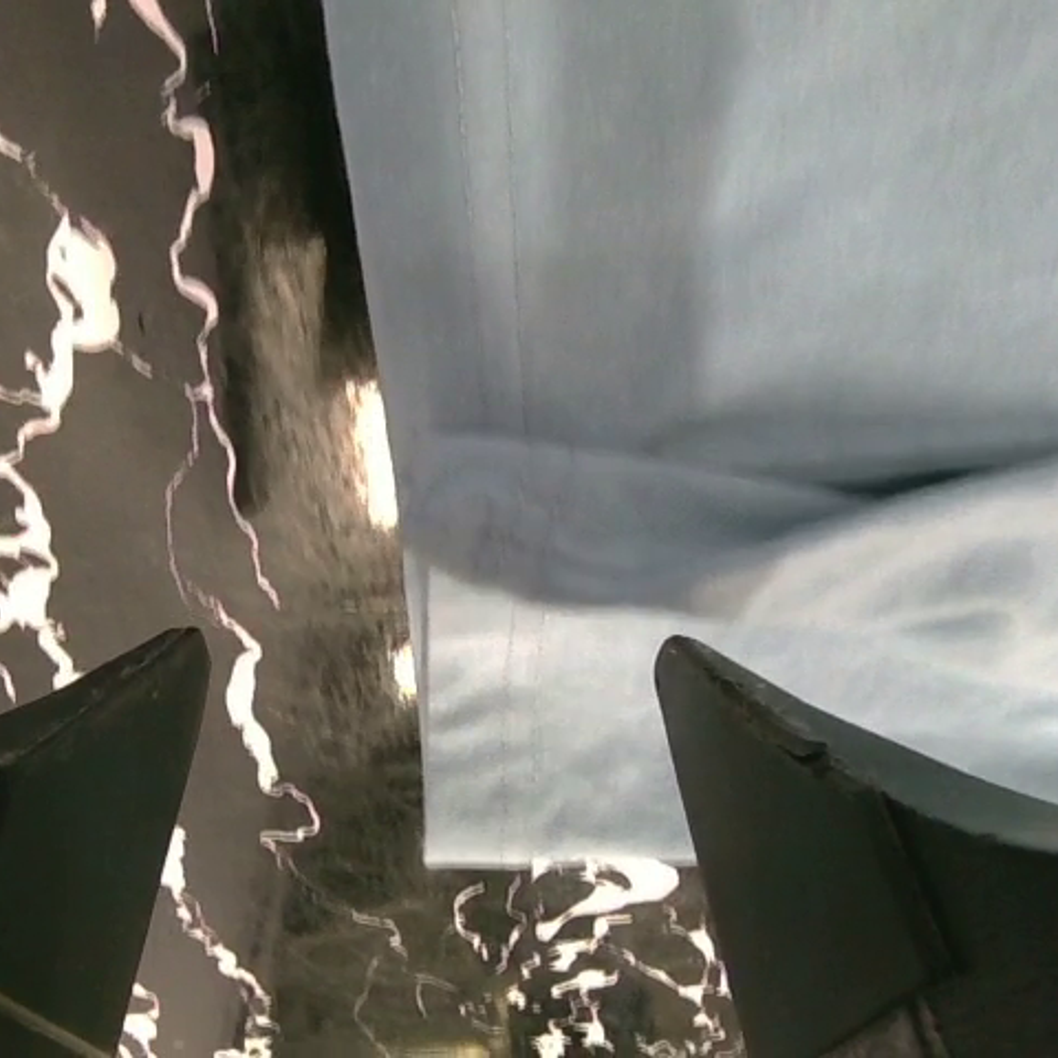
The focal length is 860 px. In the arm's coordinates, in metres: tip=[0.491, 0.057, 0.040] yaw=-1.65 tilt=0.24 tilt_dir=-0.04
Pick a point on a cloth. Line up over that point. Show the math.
Cloth: at (754, 292)
Where the gripper would land: (433, 568)
Offset right in the picture ≈ 0.050 m
Offset up in the picture ≈ 0.057 m
Picture right, in the arm's axes = (cos(yaw), sin(yaw)) = (cos(-1.65), sin(-1.65)) = (-0.079, -0.997)
Picture up, in the arm's axes = (-sin(yaw), cos(yaw)) = (0.997, -0.079)
Move = offset right × picture right + offset up × picture up = 0.050 × (-0.079, -0.997) + 0.057 × (0.997, -0.079) = (0.053, -0.054) m
Target = tip + move = (0.491, 0.057) + (0.053, -0.054) = (0.544, 0.003) m
Distance to move = √(0.053² + (-0.054)²) = 0.076 m
Already lined up (within 0.02 m)? 0.076 ≥ 0.02, so no
